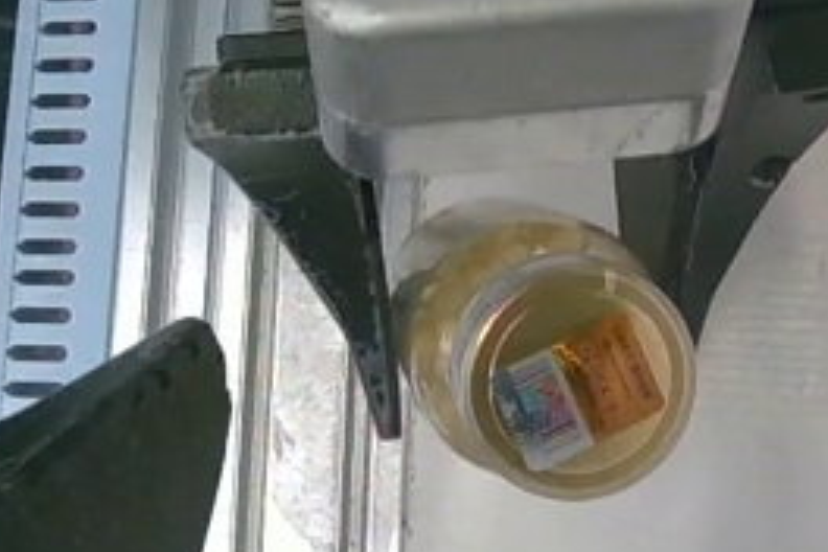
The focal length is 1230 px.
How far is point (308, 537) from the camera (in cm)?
33.5
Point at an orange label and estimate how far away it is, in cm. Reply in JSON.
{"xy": [610, 374], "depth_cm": 20.0}
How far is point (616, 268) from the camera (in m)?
0.204
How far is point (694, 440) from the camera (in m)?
0.325
